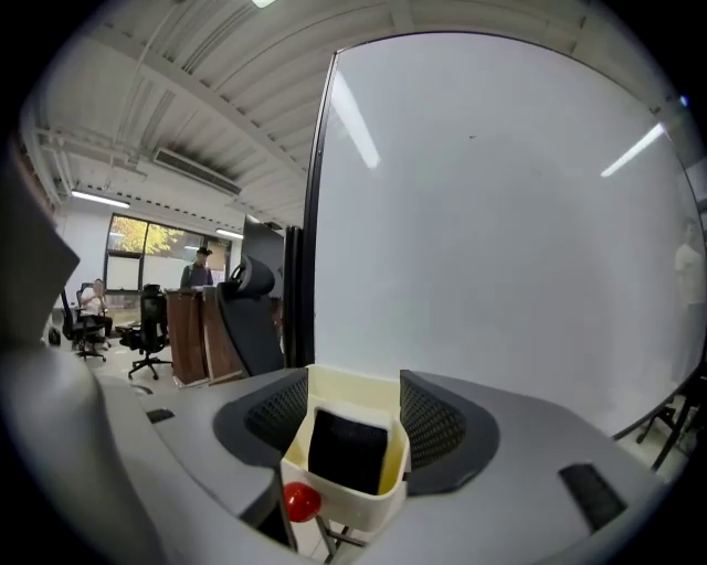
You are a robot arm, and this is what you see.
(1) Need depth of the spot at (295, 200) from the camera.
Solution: Around 3033 millimeters
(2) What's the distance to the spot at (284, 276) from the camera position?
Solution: Around 195 millimeters
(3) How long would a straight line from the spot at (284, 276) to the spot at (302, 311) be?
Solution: Around 48 millimeters
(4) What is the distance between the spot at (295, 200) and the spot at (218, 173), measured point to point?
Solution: Around 1484 millimeters
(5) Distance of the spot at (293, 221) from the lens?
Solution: Around 3866 millimeters
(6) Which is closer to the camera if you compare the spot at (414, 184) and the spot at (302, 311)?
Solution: The spot at (414, 184)
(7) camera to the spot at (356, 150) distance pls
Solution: Around 187 millimeters
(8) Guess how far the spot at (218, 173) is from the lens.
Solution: Around 1844 millimeters
